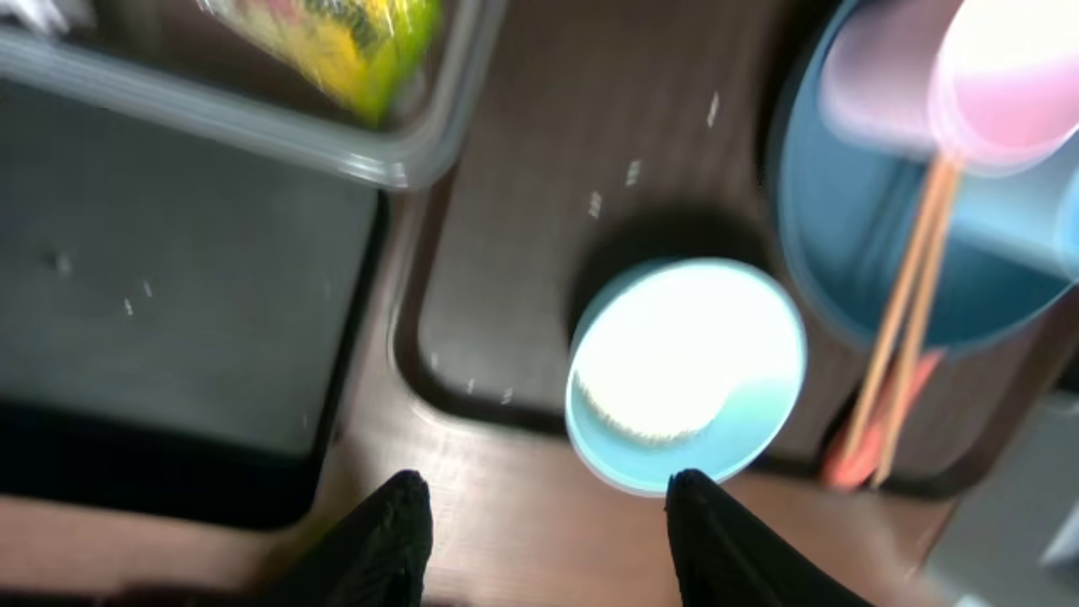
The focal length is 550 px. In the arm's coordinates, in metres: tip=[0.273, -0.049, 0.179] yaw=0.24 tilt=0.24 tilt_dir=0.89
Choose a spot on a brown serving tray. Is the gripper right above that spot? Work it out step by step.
Brown serving tray: pixel (604, 179)
Where the gripper would land: (470, 255)
Gap right in the image ≈ 0.067 m
Gap up in the image ≈ 0.036 m
Image right, in the arm's axes = (cos(yaw), sin(yaw)) = (cos(0.24), sin(0.24)) = (0.971, 0.238)
Image up, in the arm's axes = (-sin(yaw), cos(yaw)) = (-0.238, 0.971)
Move = gap right * image right + gap up * image up = 0.067 * (0.971, 0.238) + 0.036 * (-0.238, 0.971) = (0.056, 0.051) m
Target = tip + move = (0.273, -0.049) + (0.056, 0.051) = (0.329, 0.002) m
Distance to move = sqrt(0.056^2 + 0.051^2) = 0.076 m
Lined up (within 0.02 m)? 0.076 >= 0.02, so no
